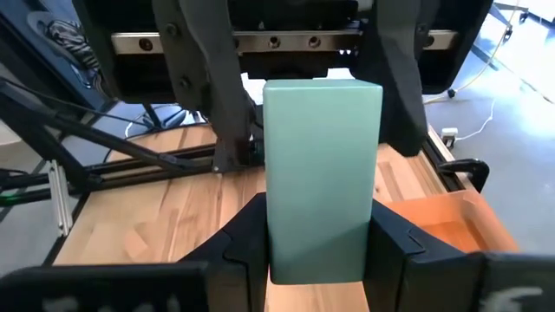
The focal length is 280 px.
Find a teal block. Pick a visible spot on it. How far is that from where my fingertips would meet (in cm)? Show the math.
Where the fingertips would meet: at (310, 204), depth ≈ 10.9 cm
Teal block: at (323, 113), depth ≈ 7.1 cm
Forward = object depth - fingertip depth = 7.1 - 10.9 = -3.8 cm
Right of the fingertips ≈ -0.1 cm
Down from the fingertips ≈ -2.9 cm
Straight-line distance = √(forward² + right² + down²) = √((-3.8)² + (-0.1)² + (-2.9)²) = 4.8 cm
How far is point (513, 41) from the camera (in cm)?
247.1
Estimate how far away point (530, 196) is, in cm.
138.3
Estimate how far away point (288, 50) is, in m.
0.136
